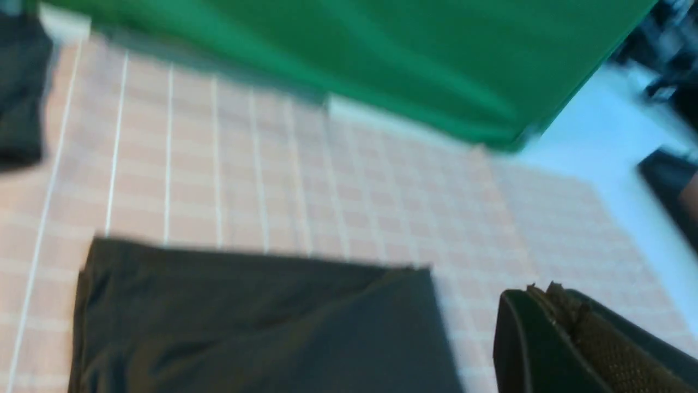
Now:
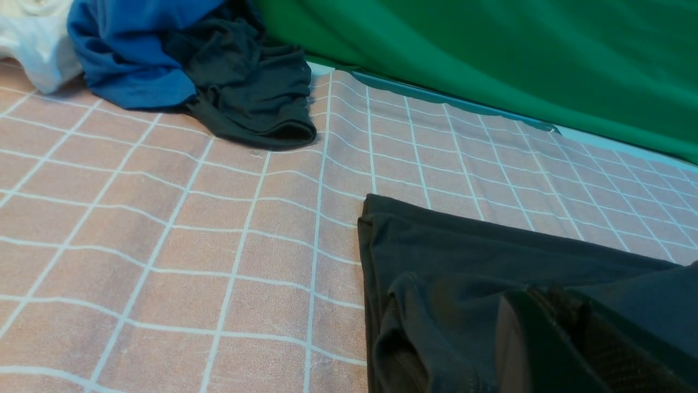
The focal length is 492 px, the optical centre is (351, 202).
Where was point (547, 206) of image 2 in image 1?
[290, 213]
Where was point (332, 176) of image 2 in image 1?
[58, 209]
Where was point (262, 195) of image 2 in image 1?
out of view
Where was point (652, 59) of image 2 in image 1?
[415, 49]
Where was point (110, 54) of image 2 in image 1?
out of view
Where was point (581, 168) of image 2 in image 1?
[337, 156]
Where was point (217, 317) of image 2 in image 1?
out of view
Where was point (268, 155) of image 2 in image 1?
out of view
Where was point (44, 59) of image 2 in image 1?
out of view
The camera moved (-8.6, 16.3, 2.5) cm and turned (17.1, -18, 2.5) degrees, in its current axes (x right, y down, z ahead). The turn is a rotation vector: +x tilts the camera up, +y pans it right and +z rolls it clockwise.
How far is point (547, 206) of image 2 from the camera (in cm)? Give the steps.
Match in image 1: (290, 213)
Lens distortion: small
Corrected for the turn = (290, 213) rotated by (-17.1, 18, -2.5) degrees = (452, 367)
Parallax in y = 367 − 206 = 161 px
Pixels from centre = 367 − 202 = 165 px
Depth = (focal length × move down − pixels from centre × move ahead) / parallax = (492 × 16.3 − 165 × 2.5) / 161 = (8019.6 − 412.5) / 161 = 7607.1 / 161 = 47.2 cm
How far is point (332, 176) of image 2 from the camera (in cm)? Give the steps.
Match in image 1: (58, 209)
Lens distortion: small
Corrected for the turn = (58, 209) rotated by (-17.1, 18, -2.5) degrees = (235, 361)
Parallax in y = 361 − 176 = 185 px
Pixels from centre = 361 − 202 = 159 px
Depth = (focal length × move down − pixels from centre × move ahead) / parallax = (492 × 16.3 − 159 × 2.5) / 185 = (8019.6 − 397.5) / 185 = 7622.1 / 185 = 41.2 cm
